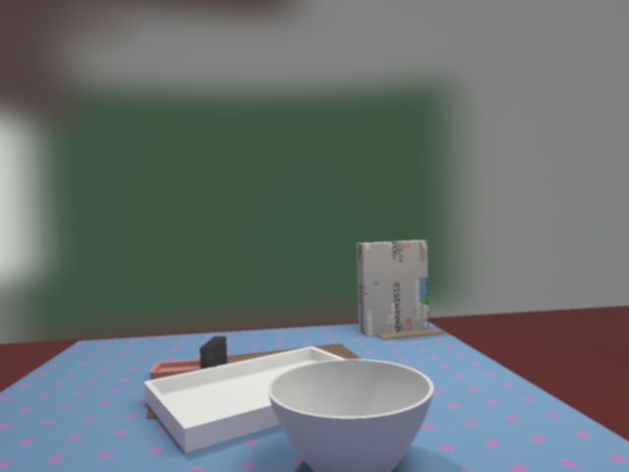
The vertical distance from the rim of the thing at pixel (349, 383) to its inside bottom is 7.2 cm.
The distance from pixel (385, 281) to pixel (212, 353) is 38.3 cm.
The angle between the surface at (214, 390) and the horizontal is 0°.
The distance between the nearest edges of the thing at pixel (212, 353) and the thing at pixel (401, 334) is 29.7 cm.
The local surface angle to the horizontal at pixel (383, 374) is 74°.
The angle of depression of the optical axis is 2°.
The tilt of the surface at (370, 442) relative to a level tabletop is 67°.
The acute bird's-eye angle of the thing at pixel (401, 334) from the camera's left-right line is 14°.
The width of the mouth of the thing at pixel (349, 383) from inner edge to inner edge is 14.5 cm.
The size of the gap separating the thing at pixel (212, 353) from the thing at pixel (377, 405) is 21.5 cm.
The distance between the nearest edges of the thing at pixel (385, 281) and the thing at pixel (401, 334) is 1.0 cm.
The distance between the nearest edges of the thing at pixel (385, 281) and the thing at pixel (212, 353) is 28.9 cm.
